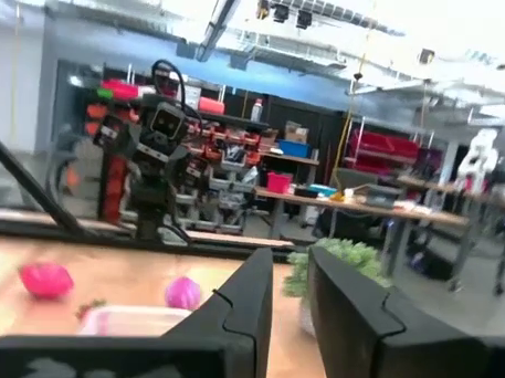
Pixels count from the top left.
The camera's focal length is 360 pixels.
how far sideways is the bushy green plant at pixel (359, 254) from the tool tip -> right: 13.4 centimetres
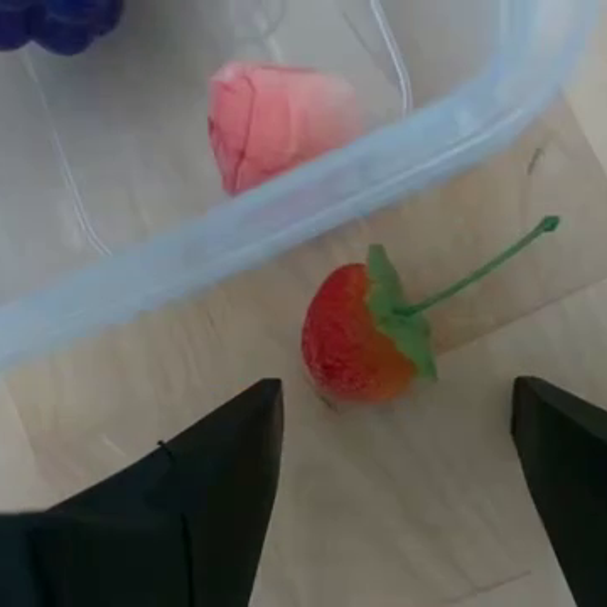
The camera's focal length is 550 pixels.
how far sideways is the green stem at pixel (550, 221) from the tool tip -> right: 3.0 centimetres
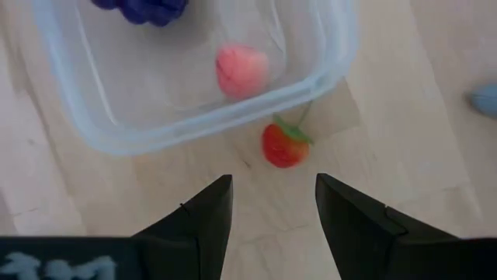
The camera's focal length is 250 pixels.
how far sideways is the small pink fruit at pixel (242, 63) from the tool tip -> left: 1.4 centimetres
